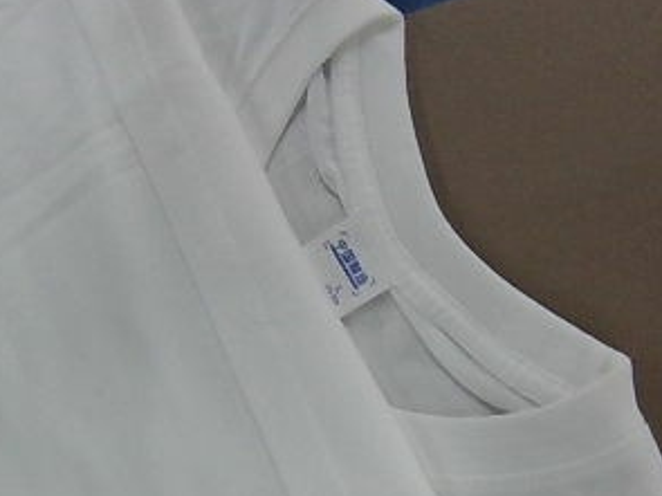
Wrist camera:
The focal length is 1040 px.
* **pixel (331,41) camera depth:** 38.0 centimeters
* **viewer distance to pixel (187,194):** 37.8 centimeters
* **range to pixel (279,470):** 36.1 centimeters
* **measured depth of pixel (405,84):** 37.5 centimeters
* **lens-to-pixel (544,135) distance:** 36.1 centimeters
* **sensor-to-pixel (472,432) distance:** 35.1 centimeters
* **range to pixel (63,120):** 40.1 centimeters
